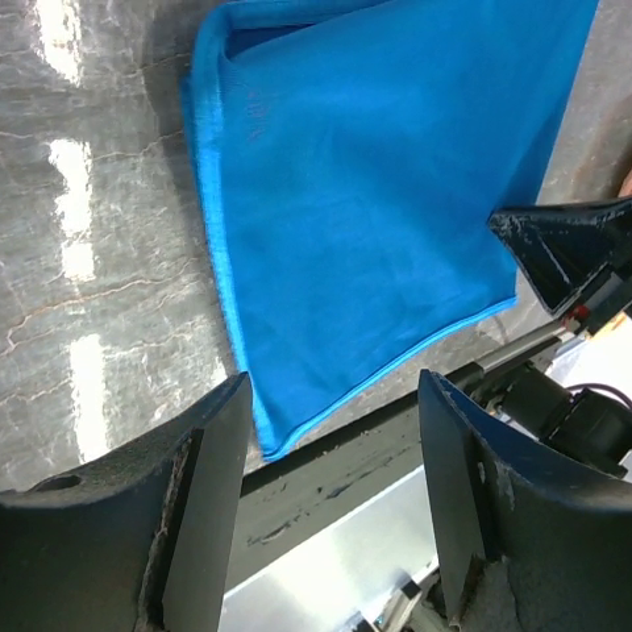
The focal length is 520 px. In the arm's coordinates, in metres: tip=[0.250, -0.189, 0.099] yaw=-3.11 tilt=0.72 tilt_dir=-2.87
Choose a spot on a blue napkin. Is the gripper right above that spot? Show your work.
Blue napkin: pixel (360, 131)
Where the gripper would land: (181, 247)
Error right in the picture ≈ 0.091 m
Error up in the picture ≈ 0.025 m
Picture right, in the arm's axes = (cos(yaw), sin(yaw)) = (cos(-3.11), sin(-3.11)) = (-1.000, -0.032)
Picture up, in the arm's axes = (-sin(yaw), cos(yaw)) = (0.032, -1.000)
Move = error right · picture right + error up · picture up = 0.091 · (-1.000, -0.032) + 0.025 · (0.032, -1.000) = (-0.090, -0.028) m
Target = tip + move = (0.250, -0.189) + (-0.090, -0.028) = (0.160, -0.217) m
Length of the move = √((-0.090)² + (-0.028)²) = 0.094 m
Lined up (within 0.02 m)? 0.094 ≥ 0.02, so no
